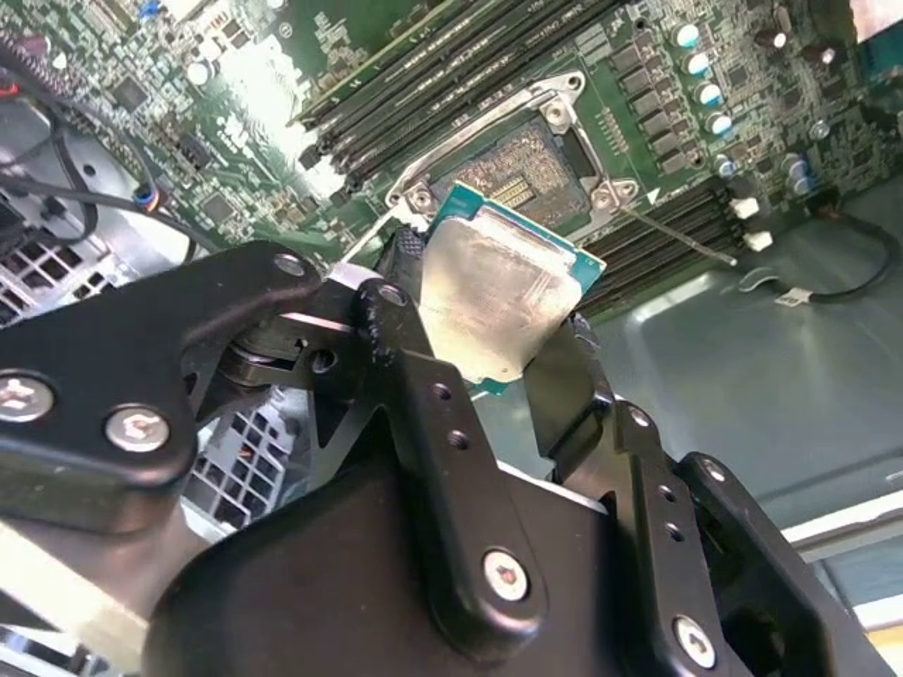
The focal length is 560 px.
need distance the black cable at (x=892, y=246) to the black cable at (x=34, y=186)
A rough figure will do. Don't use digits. thirty-seven centimetres
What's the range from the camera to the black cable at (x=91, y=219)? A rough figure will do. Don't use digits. twenty-six centimetres
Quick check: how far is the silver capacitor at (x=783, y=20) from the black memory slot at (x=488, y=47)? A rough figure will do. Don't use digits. twelve centimetres
